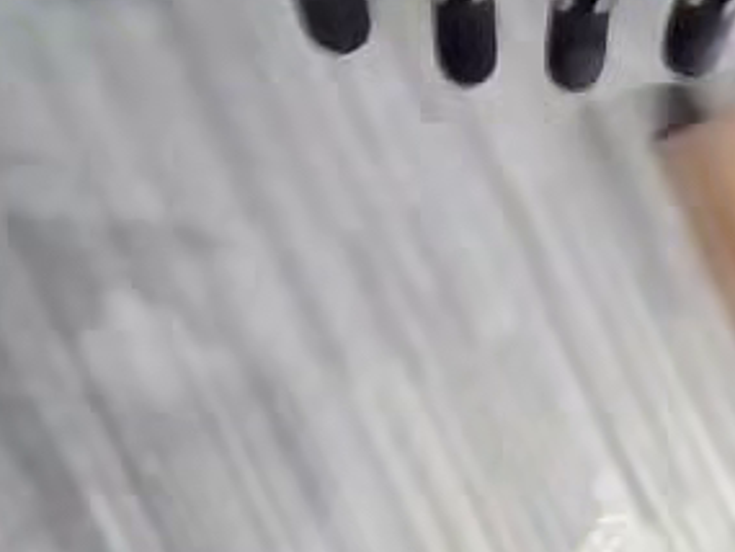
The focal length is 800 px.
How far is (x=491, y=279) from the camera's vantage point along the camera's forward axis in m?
0.913

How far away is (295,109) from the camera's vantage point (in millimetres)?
811

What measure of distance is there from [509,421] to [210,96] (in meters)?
0.445

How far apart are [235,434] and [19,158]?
25.9 centimetres

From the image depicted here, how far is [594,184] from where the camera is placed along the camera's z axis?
112.0 cm

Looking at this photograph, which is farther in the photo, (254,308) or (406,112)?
(406,112)

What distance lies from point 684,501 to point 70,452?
2.500ft

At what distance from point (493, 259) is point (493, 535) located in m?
0.305

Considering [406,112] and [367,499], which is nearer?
[367,499]

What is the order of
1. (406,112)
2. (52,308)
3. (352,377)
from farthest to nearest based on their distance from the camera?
(406,112) > (352,377) > (52,308)

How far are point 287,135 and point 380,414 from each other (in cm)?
28.1

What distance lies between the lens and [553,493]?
0.867 metres

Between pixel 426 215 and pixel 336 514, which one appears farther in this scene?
pixel 426 215

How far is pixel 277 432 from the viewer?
697 mm

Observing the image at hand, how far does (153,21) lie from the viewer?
2.446 feet

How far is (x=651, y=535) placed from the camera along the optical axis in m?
0.950

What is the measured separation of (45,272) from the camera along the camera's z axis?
2.056ft

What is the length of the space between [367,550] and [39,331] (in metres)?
0.316

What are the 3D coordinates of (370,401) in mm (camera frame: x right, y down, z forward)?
(5, 116, 760)

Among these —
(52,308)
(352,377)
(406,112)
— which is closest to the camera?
(52,308)

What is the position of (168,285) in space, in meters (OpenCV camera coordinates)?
(-0.153, 0.007, 0.680)

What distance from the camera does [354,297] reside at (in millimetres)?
786

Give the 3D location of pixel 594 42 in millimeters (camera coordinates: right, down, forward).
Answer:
(59, -62, 203)
